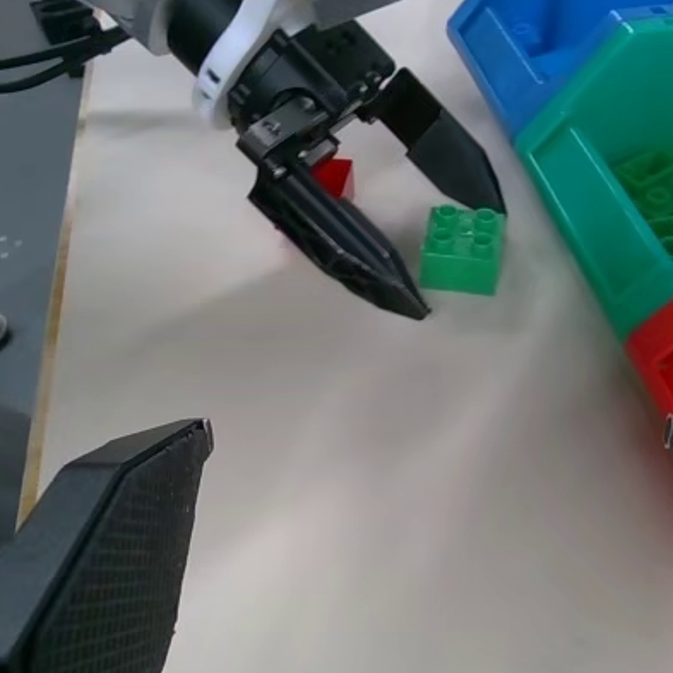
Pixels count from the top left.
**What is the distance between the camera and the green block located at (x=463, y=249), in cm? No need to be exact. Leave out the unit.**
27

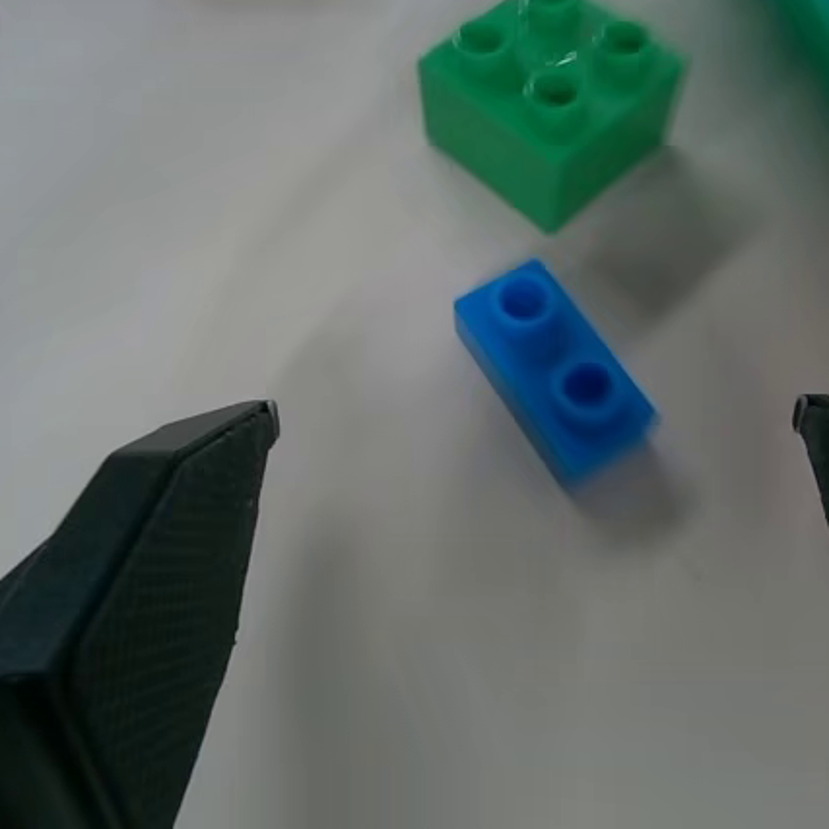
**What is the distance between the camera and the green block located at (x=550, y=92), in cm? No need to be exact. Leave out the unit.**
13

